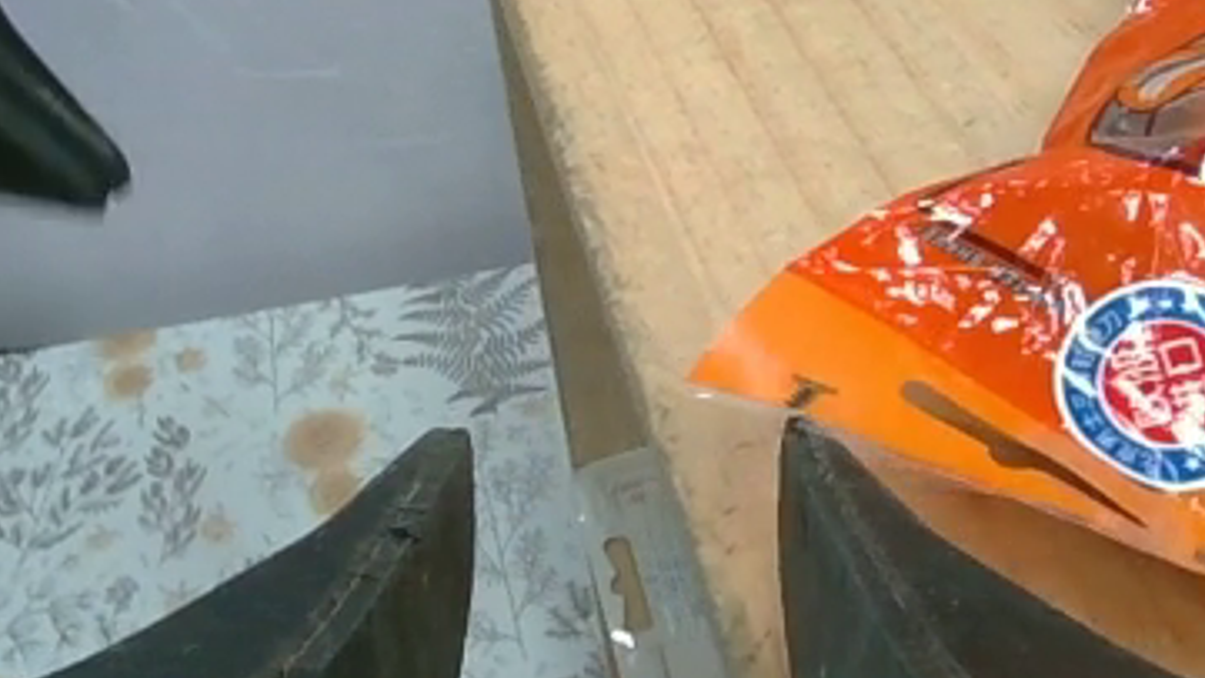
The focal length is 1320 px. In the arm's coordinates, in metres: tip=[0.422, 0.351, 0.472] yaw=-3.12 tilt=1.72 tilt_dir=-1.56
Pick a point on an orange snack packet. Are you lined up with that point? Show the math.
Orange snack packet: at (1146, 325)
Going straight down, the gripper lands at: (638, 579)
Offset right in the picture ~ 0.060 m
Offset up in the picture ~ 0.012 m
Picture right, in the arm's axes = (cos(yaw), sin(yaw)) = (cos(-3.12), sin(-3.12)) = (-1.000, -0.022)
Picture up, in the arm's axes = (-sin(yaw), cos(yaw)) = (0.022, -1.000)
Move = offset right * picture right + offset up * picture up = 0.060 * (-1.000, -0.022) + 0.012 * (0.022, -1.000) = (-0.060, -0.013) m
Target = tip + move = (0.422, 0.351) + (-0.060, -0.013) = (0.362, 0.338) m
Distance to move = sqrt((-0.060)**2 + (-0.013)**2) = 0.061 m
Lined up (within 0.02 m)? 0.061 >= 0.02, so no
